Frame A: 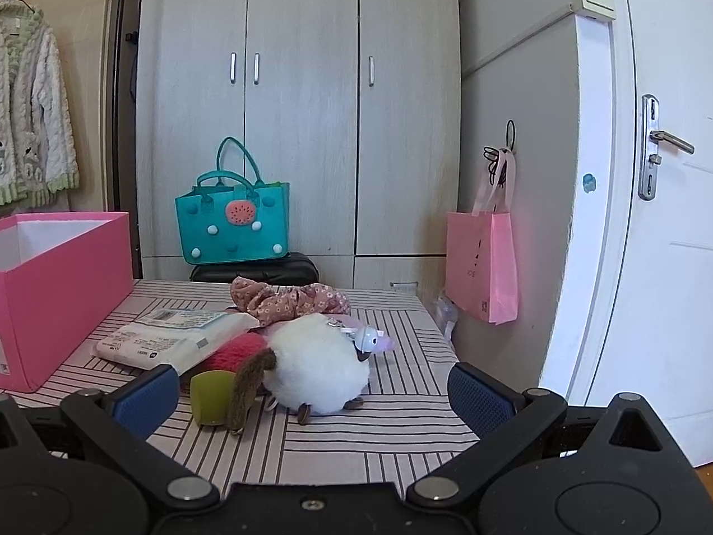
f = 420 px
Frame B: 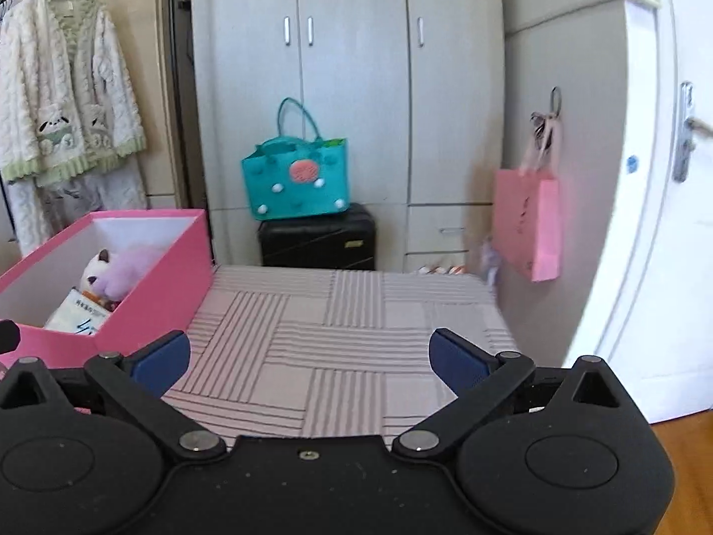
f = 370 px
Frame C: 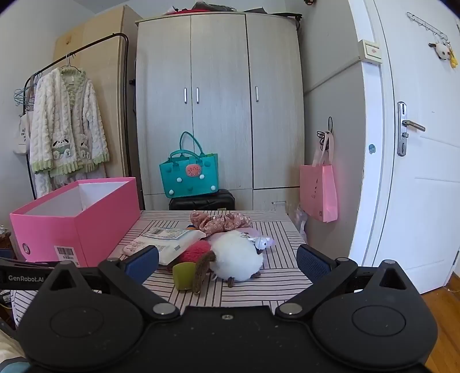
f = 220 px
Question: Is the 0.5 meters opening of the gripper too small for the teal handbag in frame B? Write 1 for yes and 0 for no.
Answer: 0

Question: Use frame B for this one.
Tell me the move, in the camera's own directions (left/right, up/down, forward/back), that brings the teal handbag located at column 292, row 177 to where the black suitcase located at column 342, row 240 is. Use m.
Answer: 0.144 meters to the right, 0.177 meters down, 0.045 meters forward

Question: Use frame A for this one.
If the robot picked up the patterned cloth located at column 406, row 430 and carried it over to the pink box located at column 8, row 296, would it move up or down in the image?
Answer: up

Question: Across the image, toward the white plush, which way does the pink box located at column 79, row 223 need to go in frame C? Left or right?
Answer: right

